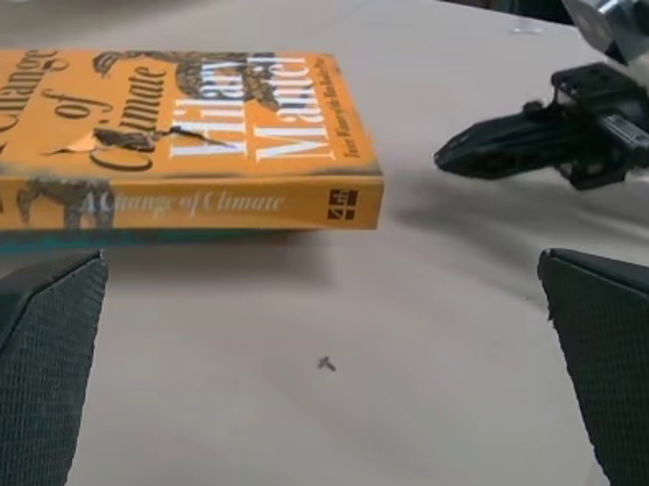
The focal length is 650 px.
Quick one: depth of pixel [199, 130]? about 0.308 m
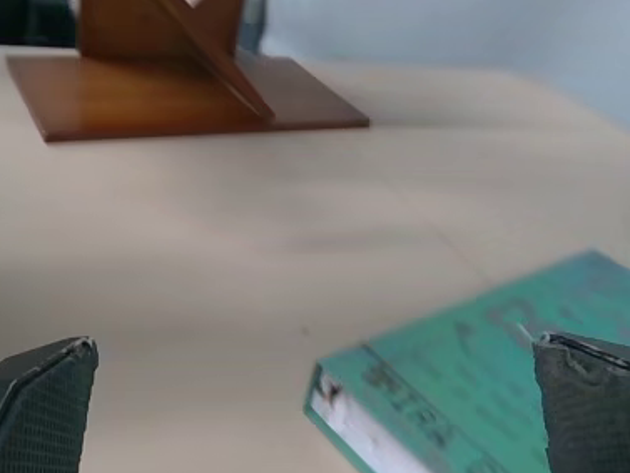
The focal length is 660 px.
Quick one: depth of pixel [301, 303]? about 0.383 m
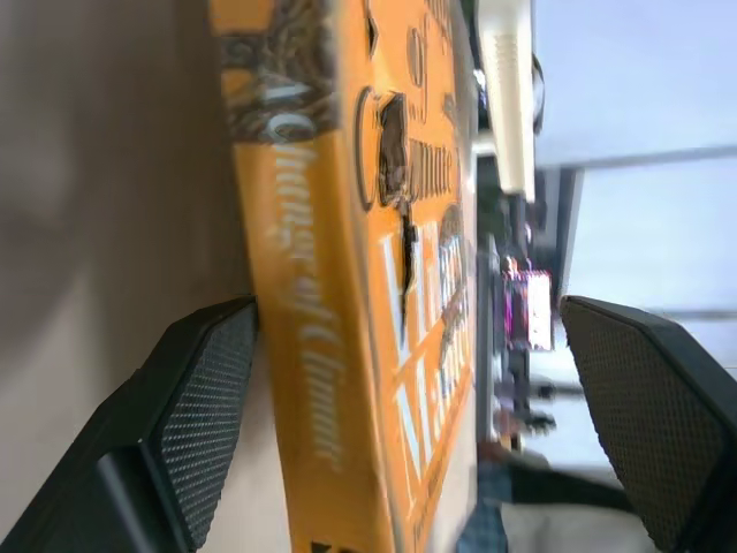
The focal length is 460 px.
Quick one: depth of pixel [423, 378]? about 0.143 m
